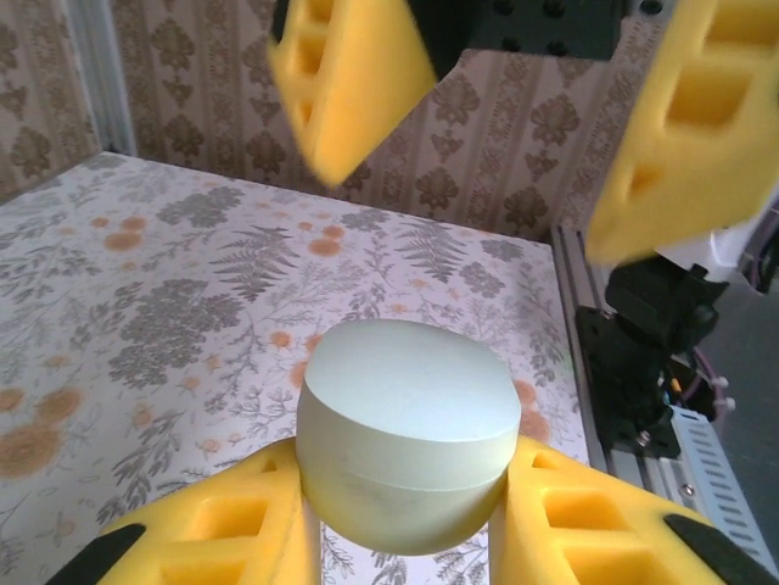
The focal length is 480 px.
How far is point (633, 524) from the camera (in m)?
0.061
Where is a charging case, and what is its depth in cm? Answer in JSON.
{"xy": [402, 439], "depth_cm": 6.7}
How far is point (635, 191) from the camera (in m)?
0.084
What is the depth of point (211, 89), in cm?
72.0
